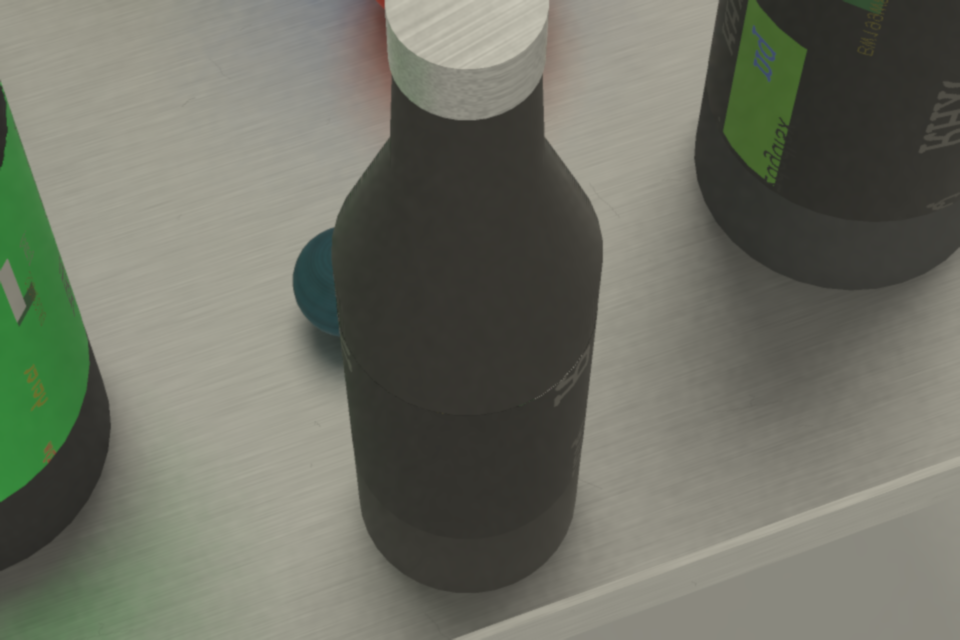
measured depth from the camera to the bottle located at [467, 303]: 45.6 centimeters
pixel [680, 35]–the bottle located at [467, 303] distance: 24.4 centimeters
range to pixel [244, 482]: 60.7 centimeters
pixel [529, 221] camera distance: 44.8 centimeters
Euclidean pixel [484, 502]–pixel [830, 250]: 14.2 centimeters
